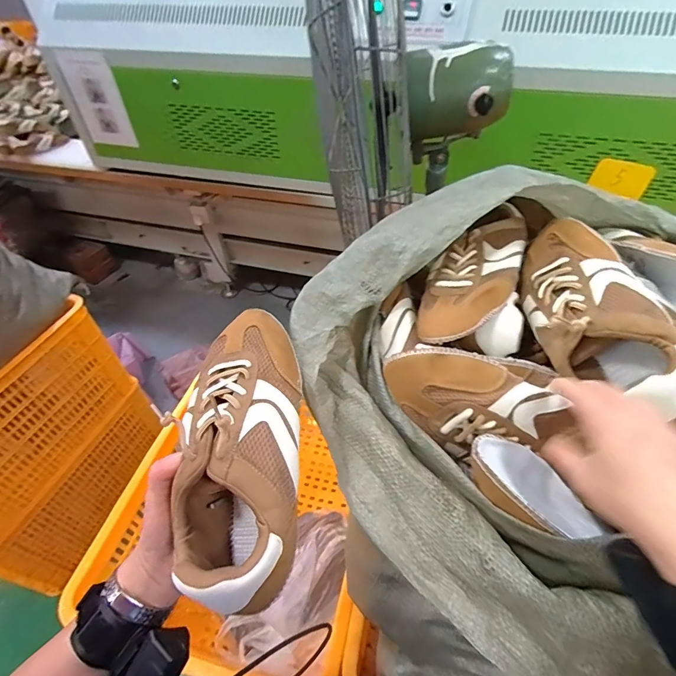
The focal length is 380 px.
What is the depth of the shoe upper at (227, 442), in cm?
33.8
